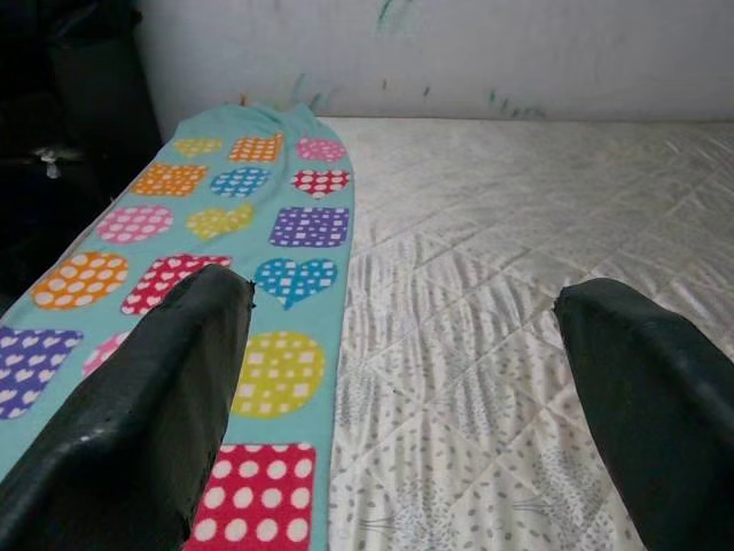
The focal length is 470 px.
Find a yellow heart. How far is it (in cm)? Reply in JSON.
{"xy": [210, 223], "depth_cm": 82.9}
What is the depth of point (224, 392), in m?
0.09
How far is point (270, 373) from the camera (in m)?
0.56
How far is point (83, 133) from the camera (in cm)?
103.6
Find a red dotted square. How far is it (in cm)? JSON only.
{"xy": [258, 494], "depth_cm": 43.9}
